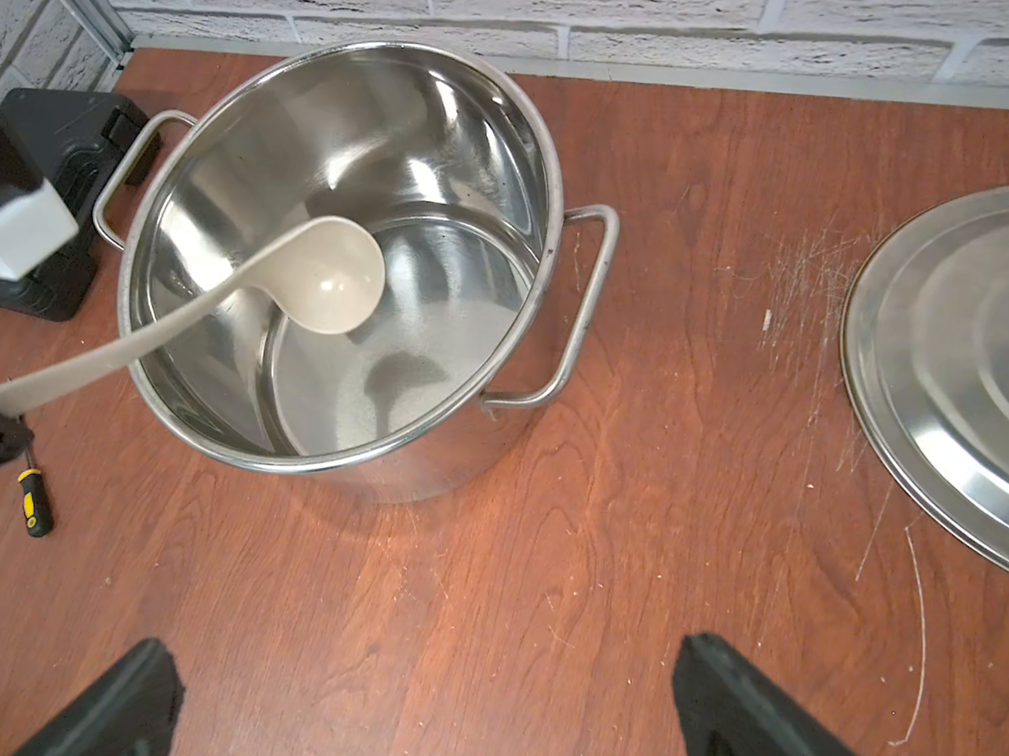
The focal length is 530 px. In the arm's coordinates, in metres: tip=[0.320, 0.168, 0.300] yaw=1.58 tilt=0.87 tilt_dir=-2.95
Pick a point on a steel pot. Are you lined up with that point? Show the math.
Steel pot: pixel (437, 111)
Where the gripper would land, going straight down: (523, 622)
Error right in the picture ≈ -0.033 m
Error up in the picture ≈ 0.303 m
Picture right, in the arm's axes = (cos(yaw), sin(yaw)) = (cos(1.58), sin(1.58)) = (-0.009, 1.000)
Picture up, in the arm's axes = (-sin(yaw), cos(yaw)) = (-1.000, -0.009)
Move = error right × picture right + error up × picture up = -0.033 × (-0.009, 1.000) + 0.303 × (-1.000, -0.009) = (-0.303, -0.036) m
Goal = tip + move = (0.320, 0.168) + (-0.303, -0.036) = (0.017, 0.132) m
Length of the move = √((-0.303)² + (-0.036)²) = 0.305 m
Lined up (within 0.02 m)? 0.305 ≥ 0.02, so no
